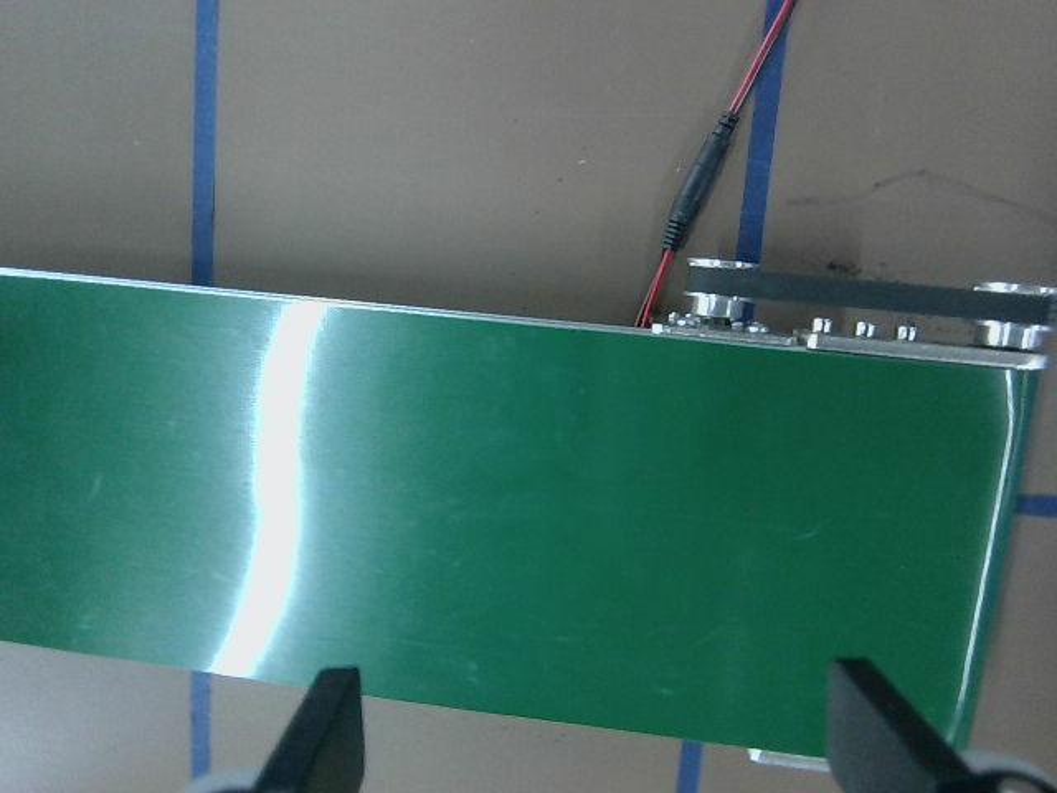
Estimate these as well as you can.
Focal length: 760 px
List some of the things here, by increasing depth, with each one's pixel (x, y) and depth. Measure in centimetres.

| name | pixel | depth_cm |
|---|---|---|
| green conveyor belt | [610, 527] | 27.5 |
| black cable connector | [692, 194] | 31.4 |

